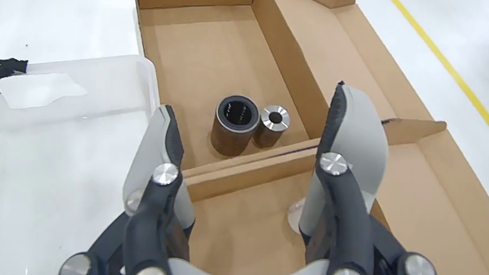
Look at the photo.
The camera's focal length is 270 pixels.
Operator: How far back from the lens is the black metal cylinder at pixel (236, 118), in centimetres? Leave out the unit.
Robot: 33.5
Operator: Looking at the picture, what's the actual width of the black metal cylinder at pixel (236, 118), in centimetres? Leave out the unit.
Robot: 4.7
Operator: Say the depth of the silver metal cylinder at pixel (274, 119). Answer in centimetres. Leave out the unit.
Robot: 35.5
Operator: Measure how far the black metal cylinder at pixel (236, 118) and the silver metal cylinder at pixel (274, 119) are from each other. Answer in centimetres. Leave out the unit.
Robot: 5.3
